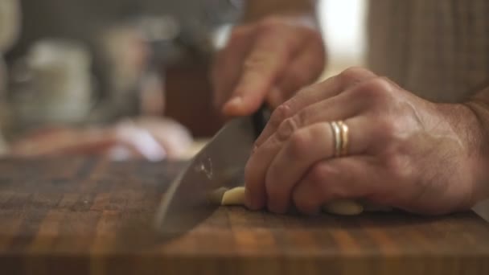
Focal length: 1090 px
1. Please report the distance between the lens and the kitchen knife at (209,174). (in metres) Reply in plain English.
Depth: 0.711 meters.
2. Camera-to-gold wedding ring at (340,137) range? (in metres) Reply in plain English.
It's about 0.640 meters away.
3. Distance of the point at (193,191) from the lens? (in metres) Reply in plain English.
About 0.668 meters.
4. How far from the camera would you say the point at (299,218) is? (in metres) Reply in plain English.
Depth: 0.674 meters.
5. Can you tell if the point at (298,142) is more than 1.4 meters away from the camera? Yes or no?
No.
